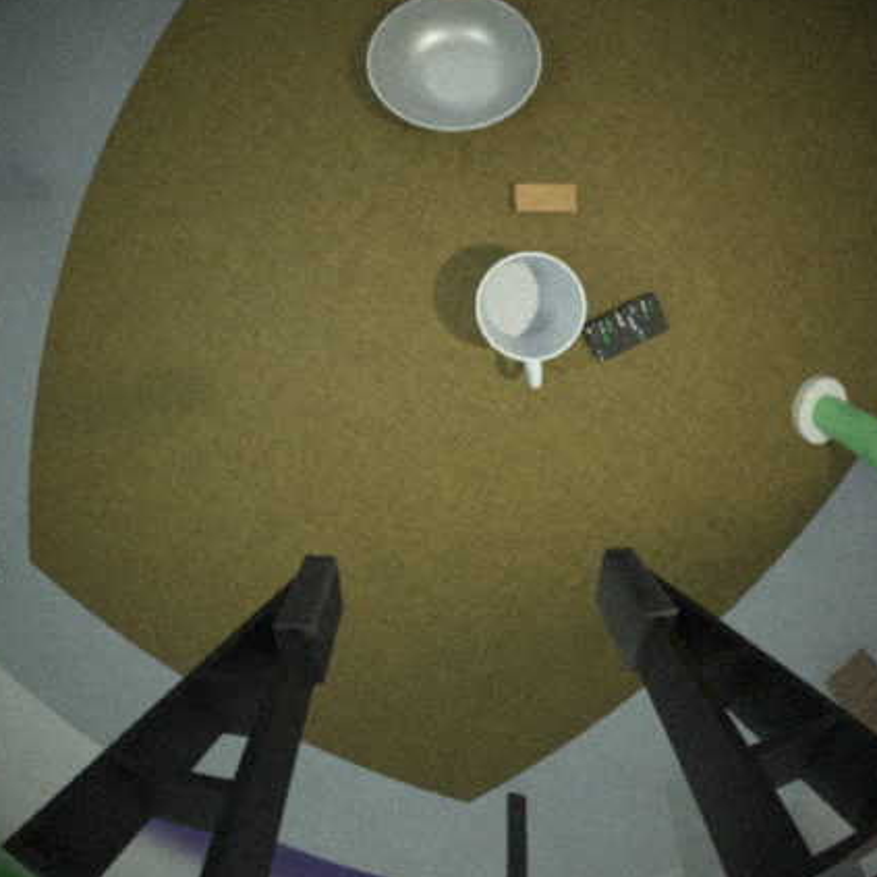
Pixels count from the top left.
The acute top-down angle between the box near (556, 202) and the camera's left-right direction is 4 deg.
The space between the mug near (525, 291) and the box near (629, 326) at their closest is 2.7 cm.
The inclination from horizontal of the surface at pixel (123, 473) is 0 deg.
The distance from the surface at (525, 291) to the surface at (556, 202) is 10.1 cm.
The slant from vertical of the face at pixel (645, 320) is 90 deg.
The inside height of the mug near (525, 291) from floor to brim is 9.4 cm.
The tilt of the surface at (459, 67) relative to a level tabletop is 0 deg.
